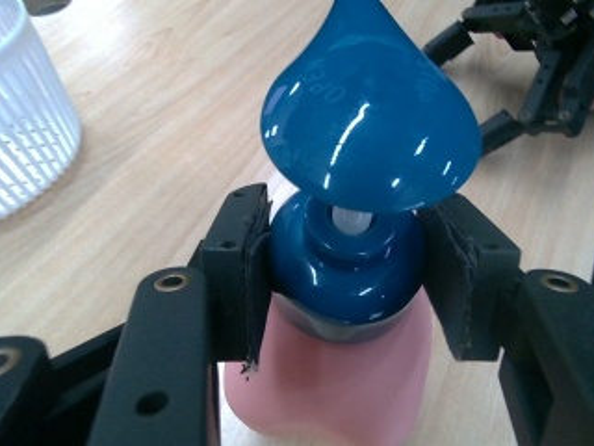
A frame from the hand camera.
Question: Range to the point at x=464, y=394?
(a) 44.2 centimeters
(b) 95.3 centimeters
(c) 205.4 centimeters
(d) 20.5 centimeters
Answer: d

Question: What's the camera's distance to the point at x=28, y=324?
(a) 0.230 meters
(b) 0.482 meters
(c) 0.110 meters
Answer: a

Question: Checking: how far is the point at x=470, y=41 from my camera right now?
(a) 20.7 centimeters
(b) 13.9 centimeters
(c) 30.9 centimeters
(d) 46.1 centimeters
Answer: c

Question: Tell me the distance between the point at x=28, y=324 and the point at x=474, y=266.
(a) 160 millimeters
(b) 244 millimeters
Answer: b

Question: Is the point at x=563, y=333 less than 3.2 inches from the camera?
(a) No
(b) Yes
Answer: b

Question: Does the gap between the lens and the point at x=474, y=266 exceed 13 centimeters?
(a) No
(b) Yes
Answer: a

